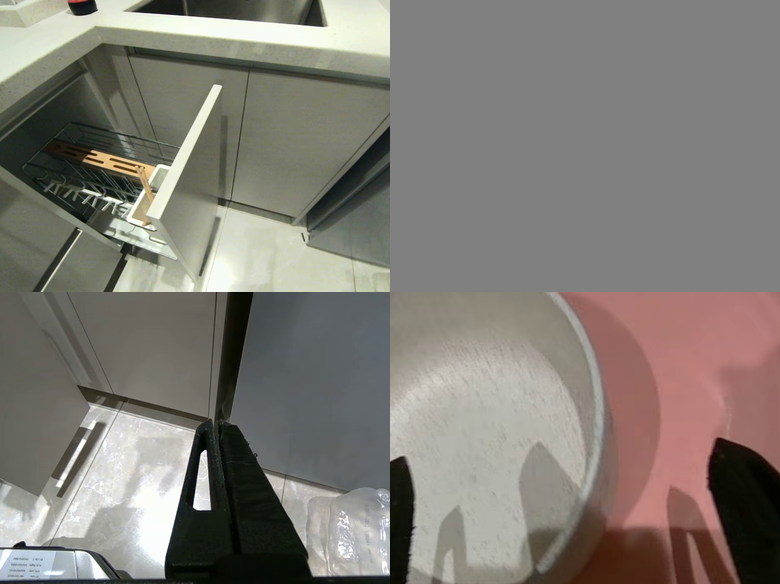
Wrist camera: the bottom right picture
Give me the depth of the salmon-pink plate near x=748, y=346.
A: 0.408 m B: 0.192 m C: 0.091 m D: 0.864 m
B
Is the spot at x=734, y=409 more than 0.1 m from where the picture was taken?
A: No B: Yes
B
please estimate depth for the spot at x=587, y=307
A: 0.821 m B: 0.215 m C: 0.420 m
B
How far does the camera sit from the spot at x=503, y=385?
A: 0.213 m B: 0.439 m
A
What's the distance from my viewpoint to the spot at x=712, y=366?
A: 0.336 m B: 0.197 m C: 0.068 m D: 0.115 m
B
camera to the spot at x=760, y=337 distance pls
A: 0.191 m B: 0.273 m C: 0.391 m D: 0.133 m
A
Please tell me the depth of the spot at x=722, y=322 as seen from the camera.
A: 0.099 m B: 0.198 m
B
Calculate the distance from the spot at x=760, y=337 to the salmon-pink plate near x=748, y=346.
0.004 m.
